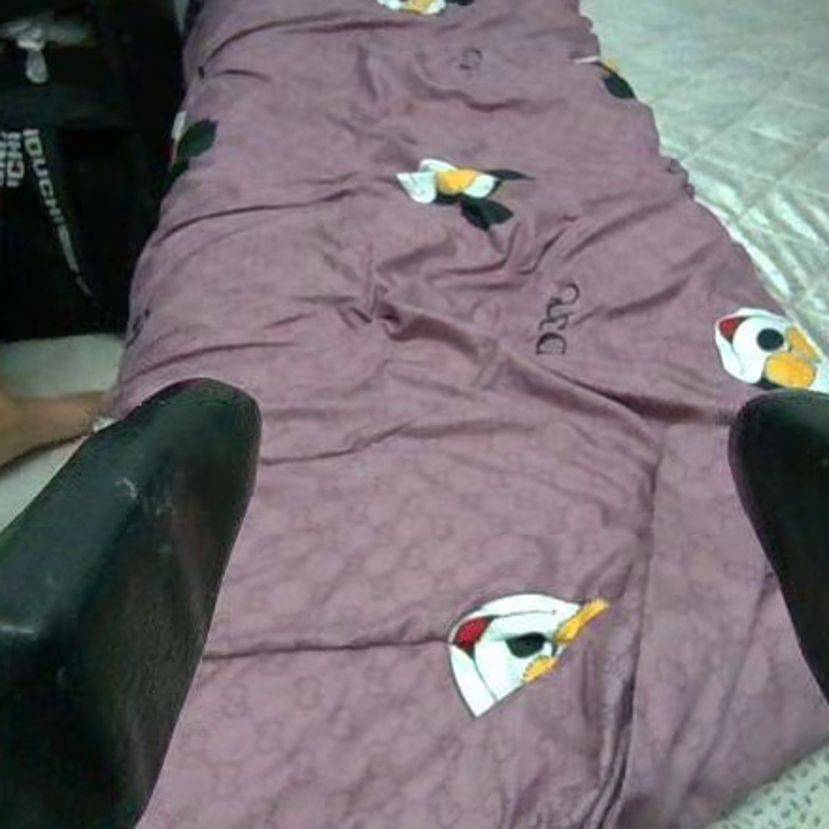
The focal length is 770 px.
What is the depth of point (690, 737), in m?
0.315
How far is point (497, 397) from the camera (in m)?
0.513
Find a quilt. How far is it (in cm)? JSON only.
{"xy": [463, 395], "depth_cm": 51.5}
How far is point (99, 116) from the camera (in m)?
0.980
